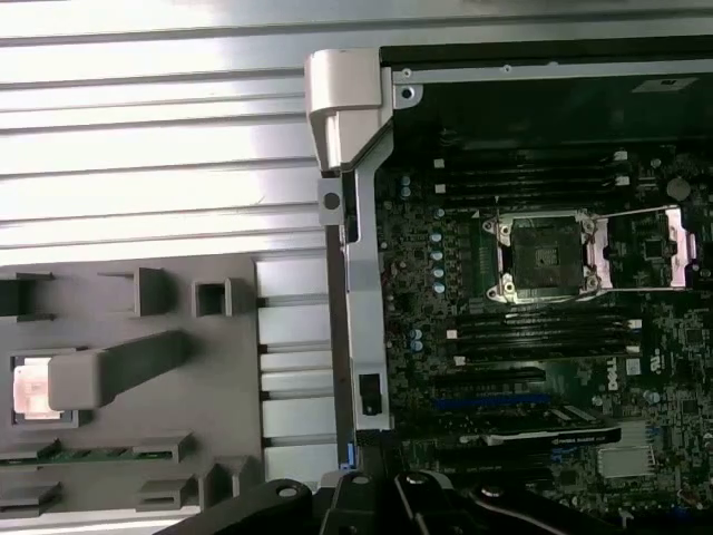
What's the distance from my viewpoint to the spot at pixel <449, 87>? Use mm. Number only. 222
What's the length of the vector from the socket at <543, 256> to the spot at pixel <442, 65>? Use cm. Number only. 20.5
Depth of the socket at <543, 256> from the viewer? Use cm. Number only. 36.1
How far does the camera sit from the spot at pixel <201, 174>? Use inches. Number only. 15.1
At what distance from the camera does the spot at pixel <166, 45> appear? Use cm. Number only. 38.6
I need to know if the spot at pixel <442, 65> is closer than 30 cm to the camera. Yes.
